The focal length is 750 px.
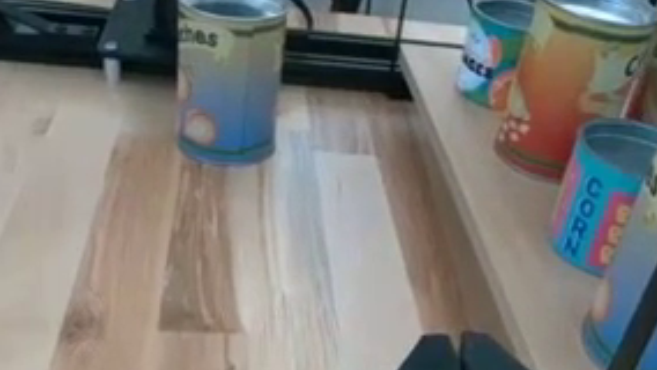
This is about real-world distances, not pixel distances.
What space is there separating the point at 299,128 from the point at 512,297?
0.841 feet

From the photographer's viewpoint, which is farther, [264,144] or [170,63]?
[170,63]

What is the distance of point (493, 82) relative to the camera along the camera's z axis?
506mm

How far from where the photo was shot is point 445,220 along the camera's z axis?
47.4 centimetres

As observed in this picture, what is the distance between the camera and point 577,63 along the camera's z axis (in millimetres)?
403

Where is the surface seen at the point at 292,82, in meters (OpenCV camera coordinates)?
(-0.028, -0.083, 0.622)

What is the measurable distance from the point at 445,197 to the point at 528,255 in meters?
0.131

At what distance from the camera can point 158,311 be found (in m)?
0.374

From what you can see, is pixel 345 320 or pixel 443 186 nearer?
pixel 345 320

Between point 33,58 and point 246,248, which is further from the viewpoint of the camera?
point 33,58

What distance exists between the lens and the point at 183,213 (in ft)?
1.469

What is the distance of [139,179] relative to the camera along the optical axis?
0.474m

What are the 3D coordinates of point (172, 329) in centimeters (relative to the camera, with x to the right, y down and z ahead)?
(-7.5, 7.0, 36.4)

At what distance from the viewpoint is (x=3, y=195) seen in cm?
44.2

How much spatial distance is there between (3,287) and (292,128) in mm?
244

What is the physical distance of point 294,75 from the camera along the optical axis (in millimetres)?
620

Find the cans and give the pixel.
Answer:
[637,165]

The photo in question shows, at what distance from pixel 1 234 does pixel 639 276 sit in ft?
1.057
